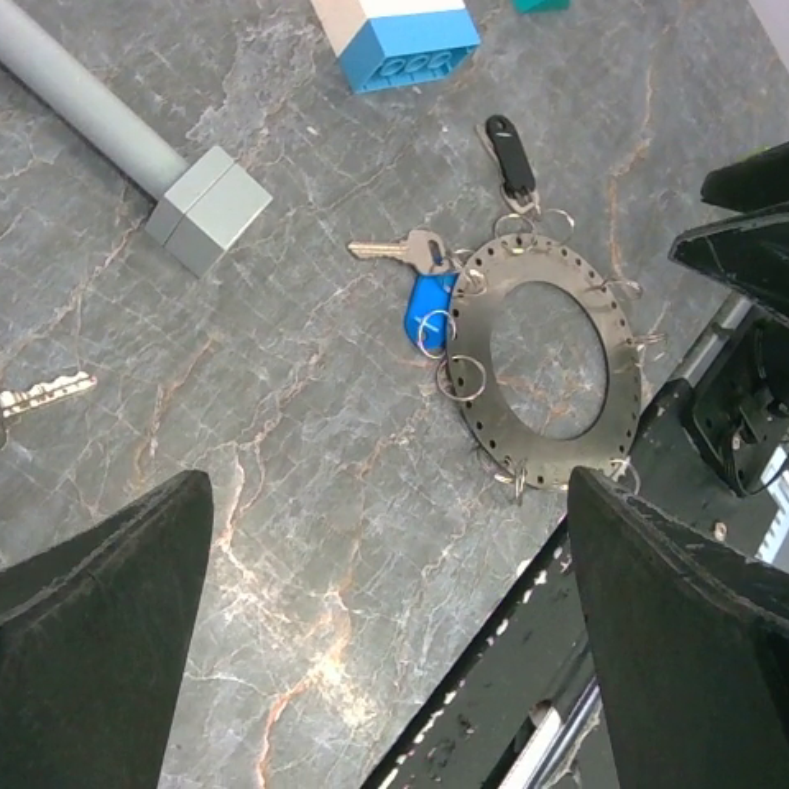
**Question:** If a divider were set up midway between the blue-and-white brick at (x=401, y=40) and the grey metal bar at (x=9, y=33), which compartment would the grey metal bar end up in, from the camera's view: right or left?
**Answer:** left

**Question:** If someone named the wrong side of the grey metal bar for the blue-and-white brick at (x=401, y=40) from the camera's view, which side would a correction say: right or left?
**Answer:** right

